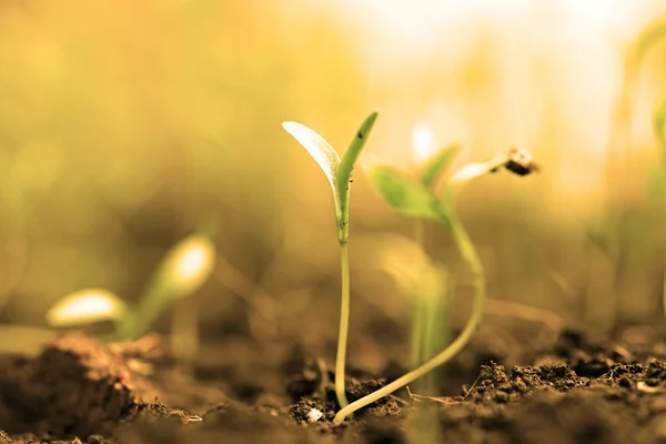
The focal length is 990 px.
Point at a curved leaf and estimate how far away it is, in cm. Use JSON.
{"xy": [353, 155], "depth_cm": 15.4}
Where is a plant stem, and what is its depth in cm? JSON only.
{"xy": [457, 342], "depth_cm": 16.7}
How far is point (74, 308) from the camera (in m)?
0.207
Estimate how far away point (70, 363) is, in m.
0.190
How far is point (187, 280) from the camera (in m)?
0.216
